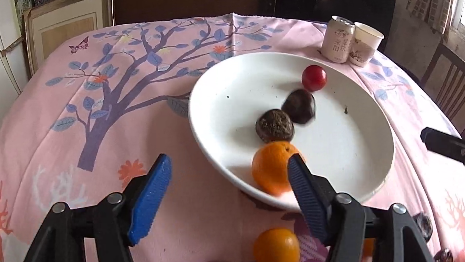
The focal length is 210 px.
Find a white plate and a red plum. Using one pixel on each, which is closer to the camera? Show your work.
White plate: at (359, 173), depth ≈ 18.5 cm
Red plum: at (314, 77), depth ≈ 27.8 cm
Depths: 18.5 < 27.8
Answer: white plate
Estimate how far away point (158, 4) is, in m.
0.941
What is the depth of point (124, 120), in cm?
23.7
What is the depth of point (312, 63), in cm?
31.6
